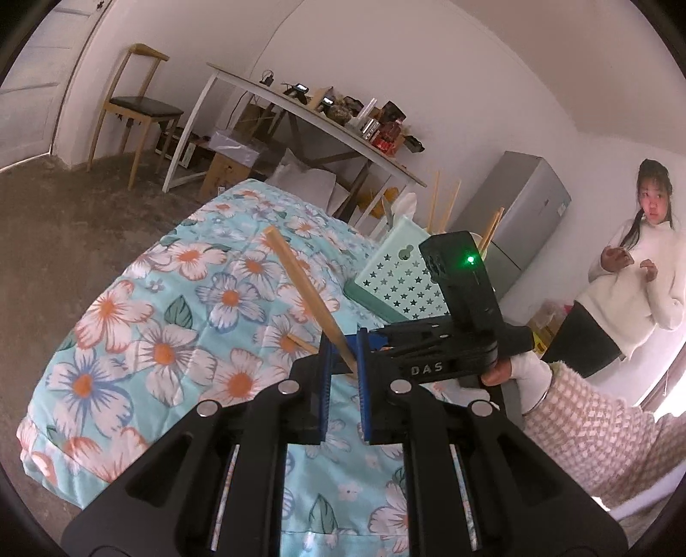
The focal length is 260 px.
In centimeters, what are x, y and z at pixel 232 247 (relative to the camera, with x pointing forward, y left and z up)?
(27.2, 12.4, 2.8)

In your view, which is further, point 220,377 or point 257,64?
point 257,64

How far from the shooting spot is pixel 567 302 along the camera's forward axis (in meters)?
1.525

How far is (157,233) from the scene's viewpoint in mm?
899

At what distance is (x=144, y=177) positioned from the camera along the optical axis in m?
1.108

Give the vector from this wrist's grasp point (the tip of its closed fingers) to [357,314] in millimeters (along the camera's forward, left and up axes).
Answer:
(207, -17, -19)

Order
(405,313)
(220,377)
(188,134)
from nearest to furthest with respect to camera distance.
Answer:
(220,377), (405,313), (188,134)

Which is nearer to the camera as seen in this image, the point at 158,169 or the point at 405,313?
the point at 405,313

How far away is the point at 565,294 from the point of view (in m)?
1.566

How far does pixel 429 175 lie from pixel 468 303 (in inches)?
93.72

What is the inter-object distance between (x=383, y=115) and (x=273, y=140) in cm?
94.5

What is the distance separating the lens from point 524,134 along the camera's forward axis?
197.5 centimetres

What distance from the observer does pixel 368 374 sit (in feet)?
0.287

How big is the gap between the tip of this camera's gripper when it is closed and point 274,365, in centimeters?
9.8

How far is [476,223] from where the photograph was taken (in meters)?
2.106

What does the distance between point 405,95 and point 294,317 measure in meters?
2.407

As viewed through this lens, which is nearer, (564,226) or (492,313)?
(492,313)

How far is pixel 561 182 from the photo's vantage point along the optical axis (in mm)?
1615

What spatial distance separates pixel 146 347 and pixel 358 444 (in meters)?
0.177

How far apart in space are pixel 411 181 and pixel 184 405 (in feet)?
3.836

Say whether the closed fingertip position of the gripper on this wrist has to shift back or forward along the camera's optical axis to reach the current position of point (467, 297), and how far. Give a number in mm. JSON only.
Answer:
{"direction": "forward", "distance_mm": 41}

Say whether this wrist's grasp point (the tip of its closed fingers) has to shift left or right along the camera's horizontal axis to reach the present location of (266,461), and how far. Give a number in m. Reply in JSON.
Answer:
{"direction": "left", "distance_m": 0.018}

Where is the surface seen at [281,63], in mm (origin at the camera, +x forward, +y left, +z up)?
(1814, 583, 1932)

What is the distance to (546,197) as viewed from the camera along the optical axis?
1694mm

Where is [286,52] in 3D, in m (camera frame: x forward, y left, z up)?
(1.765, 0.538, 2.047)

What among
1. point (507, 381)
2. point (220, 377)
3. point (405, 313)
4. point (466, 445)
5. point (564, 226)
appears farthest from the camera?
point (564, 226)

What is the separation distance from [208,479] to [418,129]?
8.274 ft
